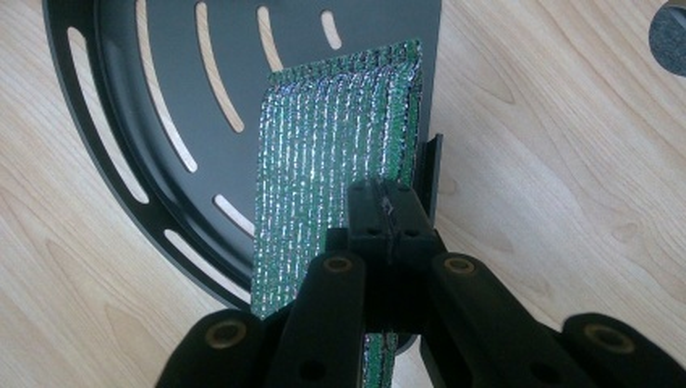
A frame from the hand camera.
Can you tell how far the tray located at x=162, y=97 is from the camera, in m? -> 0.226
What's the camera depth reading for the spot at pixel x=515, y=128, in m? -> 0.216
Could you figure out which of the spot at pixel x=110, y=307 and the spot at pixel x=432, y=149 is farther away? -> spot at pixel x=110, y=307
distance the tray located at x=162, y=97 and the spot at pixel x=432, y=149
Use m. -> 0.173
From this vantage point, how far off is the spot at pixel x=618, y=112, in m? -> 0.213
At what distance from the camera does the spot at pixel x=101, y=73 appear, in m? -> 0.224
distance from camera to the spot at pixel x=448, y=156, in m? -> 0.219
how far apart the spot at pixel x=618, y=112 and the spot at pixel x=110, y=307
Use m. -> 0.349
